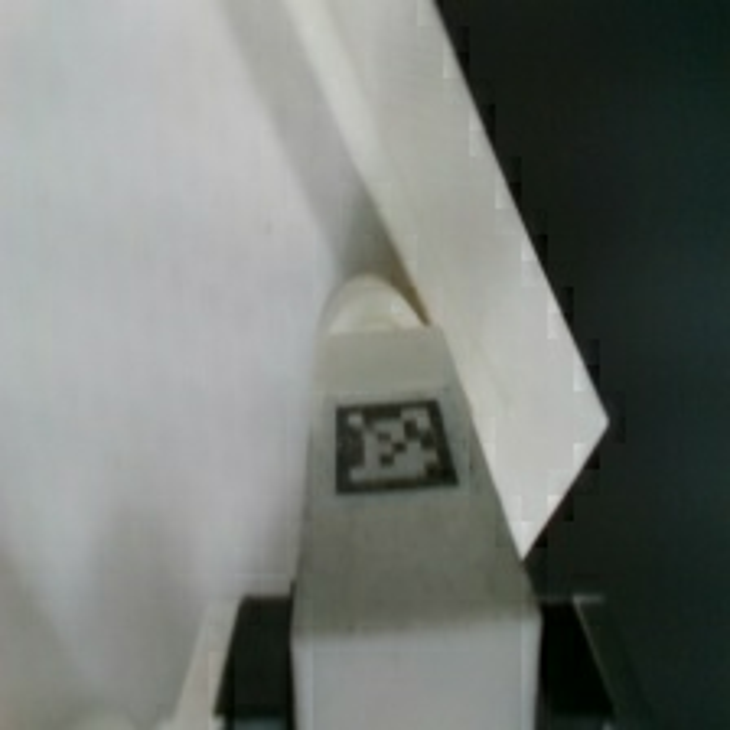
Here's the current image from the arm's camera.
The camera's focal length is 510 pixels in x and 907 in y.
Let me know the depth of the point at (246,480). 0.157 metres
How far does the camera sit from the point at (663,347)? 0.167 metres
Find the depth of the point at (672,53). 0.158 metres
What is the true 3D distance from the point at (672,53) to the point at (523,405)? 0.082 metres
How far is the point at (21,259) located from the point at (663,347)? 0.195 metres
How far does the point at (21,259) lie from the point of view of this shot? 0.146 metres
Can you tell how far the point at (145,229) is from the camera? 0.148 metres
